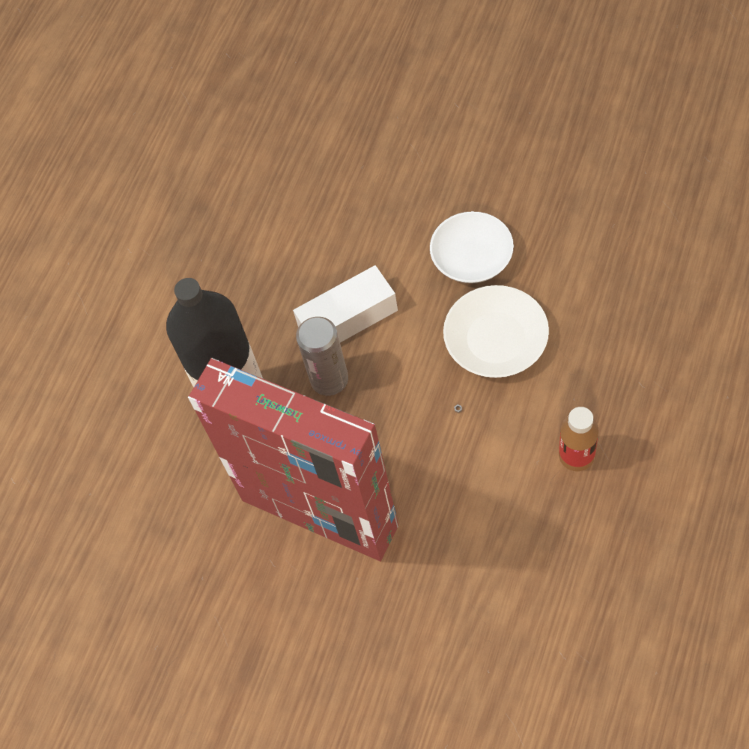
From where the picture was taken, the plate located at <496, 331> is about 5.7 feet away.
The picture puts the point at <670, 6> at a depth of 6.5 feet.
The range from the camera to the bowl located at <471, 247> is 5.9 feet.
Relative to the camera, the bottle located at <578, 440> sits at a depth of 5.1 feet.
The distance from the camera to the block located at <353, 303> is 5.7 feet.
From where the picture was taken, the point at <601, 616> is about 5.1 feet away.
